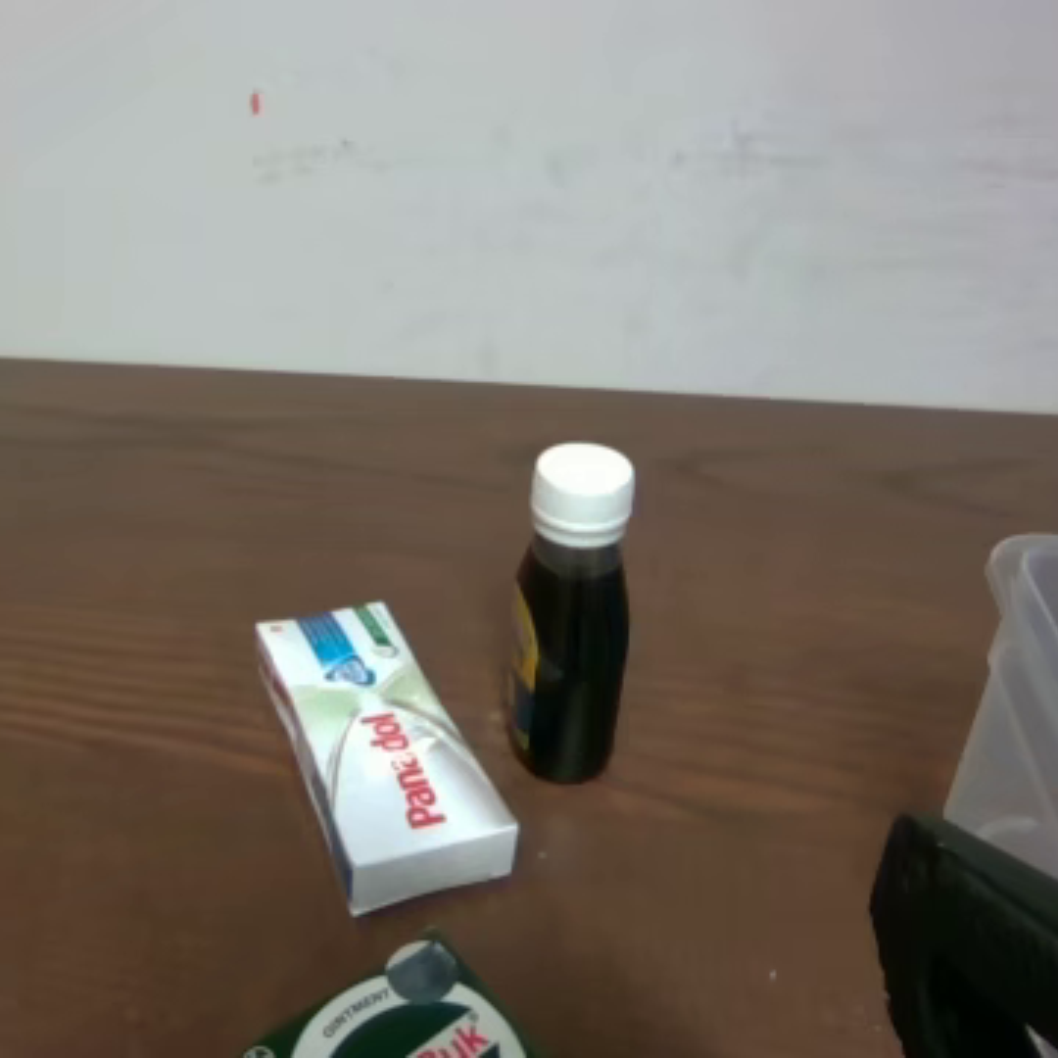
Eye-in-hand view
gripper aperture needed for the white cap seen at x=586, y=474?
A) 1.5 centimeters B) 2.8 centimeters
B
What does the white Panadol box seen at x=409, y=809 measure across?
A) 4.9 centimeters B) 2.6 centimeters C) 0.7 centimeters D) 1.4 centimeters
A
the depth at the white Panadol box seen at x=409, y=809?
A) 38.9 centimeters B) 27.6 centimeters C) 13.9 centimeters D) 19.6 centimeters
B
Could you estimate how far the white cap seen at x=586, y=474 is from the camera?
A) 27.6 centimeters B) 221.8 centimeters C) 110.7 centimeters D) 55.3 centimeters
A
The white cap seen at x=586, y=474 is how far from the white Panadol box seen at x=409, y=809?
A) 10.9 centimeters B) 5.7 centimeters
A
